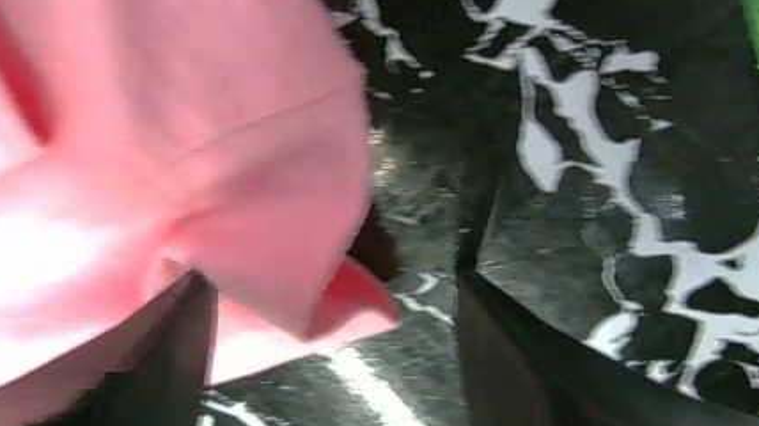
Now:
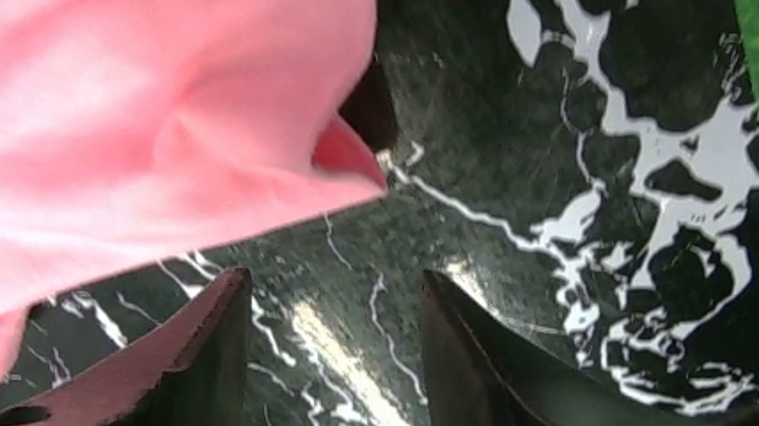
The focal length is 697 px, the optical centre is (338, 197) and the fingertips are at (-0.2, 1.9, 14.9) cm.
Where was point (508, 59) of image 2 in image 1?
[523, 187]
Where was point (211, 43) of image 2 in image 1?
[192, 192]
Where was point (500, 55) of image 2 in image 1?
[514, 184]
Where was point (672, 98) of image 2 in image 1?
[711, 219]
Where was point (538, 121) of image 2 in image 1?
[561, 247]
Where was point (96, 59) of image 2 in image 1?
[64, 214]
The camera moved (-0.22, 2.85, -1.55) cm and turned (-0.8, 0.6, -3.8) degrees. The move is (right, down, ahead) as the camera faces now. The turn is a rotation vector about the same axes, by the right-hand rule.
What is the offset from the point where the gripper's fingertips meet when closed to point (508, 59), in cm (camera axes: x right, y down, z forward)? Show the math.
Match in image 1: (523, 187)
Lens distortion: small
Corrected for the turn = (523, 187) rotated by (0.8, -0.6, 3.8) degrees = (516, 189)
Shift in y = 189 - 59 = 130 px
Pixels from centre = 189 - 197 = -8 px
Depth = (focal length × move down - pixels from centre × move ahead) / shift = (697 × 2.85 - (-8) × (-1.55)) / 130 = (1986.45 - 12.4) / 130 = 1974.05 / 130 = 15.2 cm
Right of the camera = (x - centre x) × depth / focal length = (508 - 338) × 15.2 / 697 = 3.7 cm
Down from the camera = (y - centre y) × depth / focal length = (59 - 197) × 15.2 / 697 = -3.0 cm
From the fingertips = (right, down, depth) - fingertips = (3.7, -3.0, 15.2) - (-0.2, 1.9, 14.9) = (3.9, -4.9, 0.3) cm
Between the fingers? no
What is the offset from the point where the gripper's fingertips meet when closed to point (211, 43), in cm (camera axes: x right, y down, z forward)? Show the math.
Match in image 1: (192, 192)
Lens distortion: small
Corrected for the turn = (192, 192) rotated by (0.8, -0.6, 3.8) degrees = (185, 172)
Shift in y = 172 - 43 = 129 px
Pixels from centre = 172 - 197 = -25 px
Depth = (focal length × move down - pixels from centre × move ahead) / shift = (697 × 2.85 - (-25) × (-1.55)) / 129 = (1986.45 - 38.75) / 129 = 1947.7 / 129 = 15.1 cm
Right of the camera = (x - centre x) × depth / focal length = (211 - 338) × 15.1 / 697 = -2.8 cm
Down from the camera = (y - centre y) × depth / focal length = (43 - 197) × 15.1 / 697 = -3.3 cm
From the fingertips = (right, down, depth) - fingertips = (-2.8, -3.3, 15.1) - (-0.2, 1.9, 14.9) = (-2.6, -5.2, 0.2) cm
Between the fingers? no
